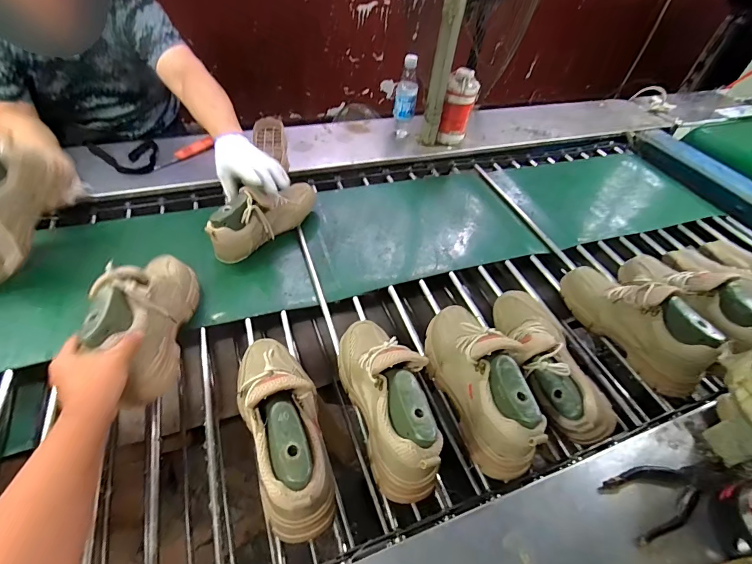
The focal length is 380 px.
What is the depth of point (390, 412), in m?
0.49
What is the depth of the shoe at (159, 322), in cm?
57.9
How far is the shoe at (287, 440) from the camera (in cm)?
50.0
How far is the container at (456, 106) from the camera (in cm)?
113.6
